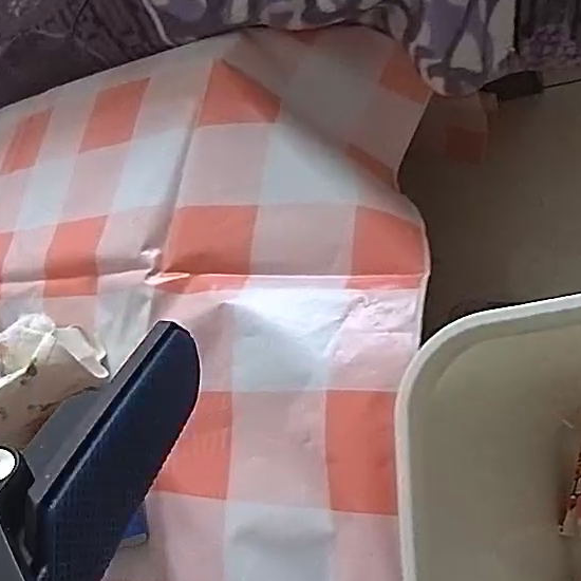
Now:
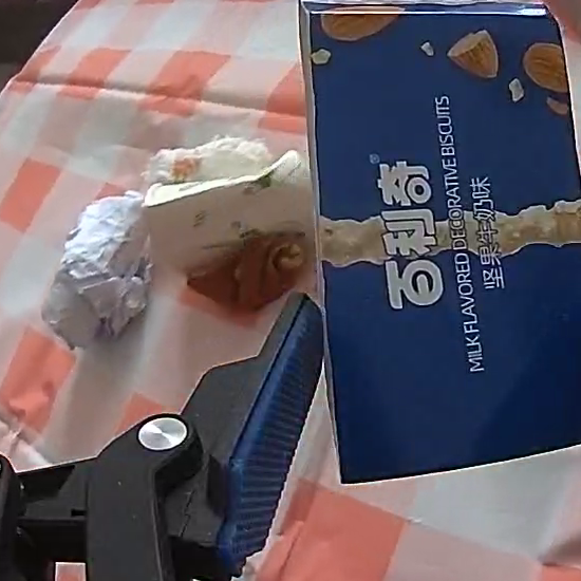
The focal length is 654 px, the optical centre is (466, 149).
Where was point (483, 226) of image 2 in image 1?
moved
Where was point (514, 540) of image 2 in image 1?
out of view
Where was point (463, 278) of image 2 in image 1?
moved
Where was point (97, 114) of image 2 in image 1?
out of view
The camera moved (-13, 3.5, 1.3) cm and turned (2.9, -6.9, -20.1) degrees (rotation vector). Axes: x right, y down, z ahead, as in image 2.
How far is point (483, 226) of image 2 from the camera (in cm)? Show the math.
Same point in image 1: it moved, so can't triangulate
Depth: about 11.4 cm
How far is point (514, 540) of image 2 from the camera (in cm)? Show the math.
Same point in image 1: out of view, so can't triangulate
Depth: about 21.6 cm
